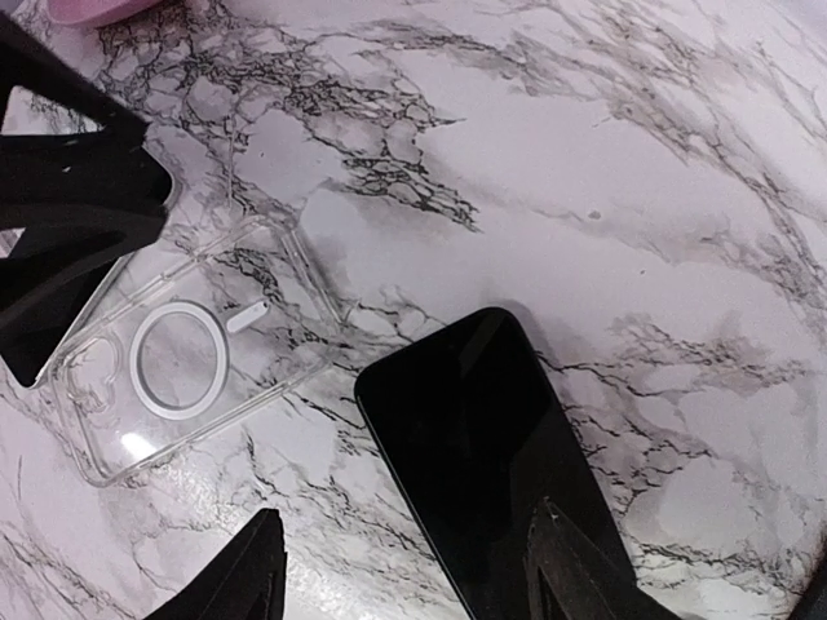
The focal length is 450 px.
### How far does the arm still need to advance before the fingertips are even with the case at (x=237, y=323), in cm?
10.5 cm from the fingertips.

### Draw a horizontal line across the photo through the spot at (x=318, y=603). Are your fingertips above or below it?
The fingertips appear above the spot at (x=318, y=603) in the photo.

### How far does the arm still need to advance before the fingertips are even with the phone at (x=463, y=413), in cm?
7.0 cm from the fingertips.

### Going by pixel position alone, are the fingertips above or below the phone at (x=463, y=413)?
The fingertips appear below the phone at (x=463, y=413) in the photo.

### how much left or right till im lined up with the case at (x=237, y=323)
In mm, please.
74 mm to the left or so.

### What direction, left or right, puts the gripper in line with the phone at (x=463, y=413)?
I'd say right.

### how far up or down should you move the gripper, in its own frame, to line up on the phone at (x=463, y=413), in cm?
It's 2.2 cm down in the gripper's frame.

